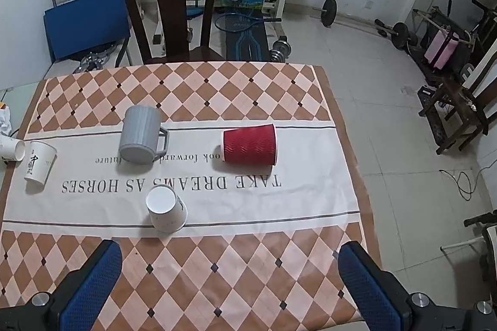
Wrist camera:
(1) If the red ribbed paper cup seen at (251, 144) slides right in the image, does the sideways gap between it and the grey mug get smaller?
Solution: no
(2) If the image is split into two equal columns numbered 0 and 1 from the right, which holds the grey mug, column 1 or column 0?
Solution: column 1
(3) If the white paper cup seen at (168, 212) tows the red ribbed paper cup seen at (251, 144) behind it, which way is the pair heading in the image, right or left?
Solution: left
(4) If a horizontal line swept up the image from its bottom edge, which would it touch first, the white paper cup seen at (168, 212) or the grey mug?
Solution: the white paper cup
